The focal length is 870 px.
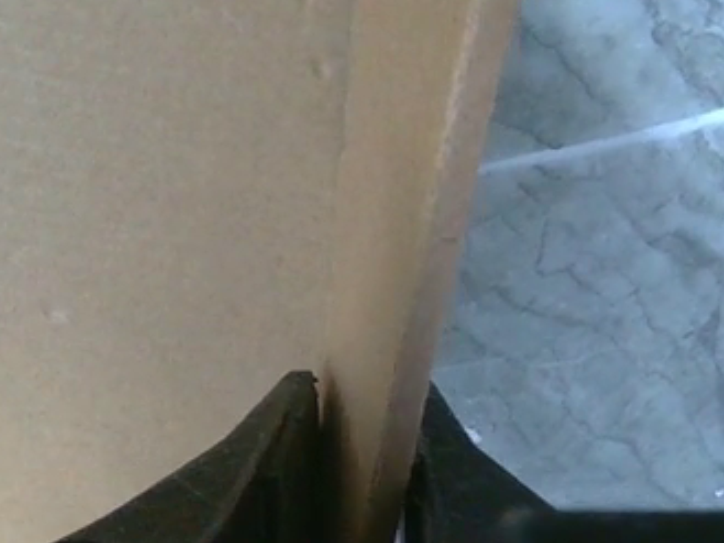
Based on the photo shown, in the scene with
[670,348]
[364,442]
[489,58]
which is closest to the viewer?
[489,58]

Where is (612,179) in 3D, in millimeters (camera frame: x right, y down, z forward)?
(43, -16, 146)

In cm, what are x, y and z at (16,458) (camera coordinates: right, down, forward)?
(-6.5, 3.5, 16.3)

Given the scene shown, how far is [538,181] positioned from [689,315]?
3.7 cm

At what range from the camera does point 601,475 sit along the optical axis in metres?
0.161

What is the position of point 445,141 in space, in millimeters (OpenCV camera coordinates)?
(8, -12, 83)

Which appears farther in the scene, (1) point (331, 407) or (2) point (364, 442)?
(1) point (331, 407)

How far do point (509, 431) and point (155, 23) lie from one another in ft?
0.309

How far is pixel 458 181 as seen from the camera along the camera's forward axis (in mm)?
85

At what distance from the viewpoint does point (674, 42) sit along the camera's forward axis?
0.456 feet

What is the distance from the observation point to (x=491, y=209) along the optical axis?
0.487ft

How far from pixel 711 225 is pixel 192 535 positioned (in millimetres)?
106

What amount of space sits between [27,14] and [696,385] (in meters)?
0.131

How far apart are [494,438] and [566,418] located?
14 mm

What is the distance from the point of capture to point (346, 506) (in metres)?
0.108

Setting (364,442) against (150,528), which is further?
(364,442)

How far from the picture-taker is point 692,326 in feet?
0.499

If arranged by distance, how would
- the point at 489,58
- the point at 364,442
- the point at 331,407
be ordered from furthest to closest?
1. the point at 331,407
2. the point at 364,442
3. the point at 489,58

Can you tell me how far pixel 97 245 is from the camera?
15.1 cm

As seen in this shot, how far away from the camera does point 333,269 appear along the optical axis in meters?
0.147

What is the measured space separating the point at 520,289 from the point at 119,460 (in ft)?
0.264

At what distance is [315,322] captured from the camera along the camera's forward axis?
0.152 m
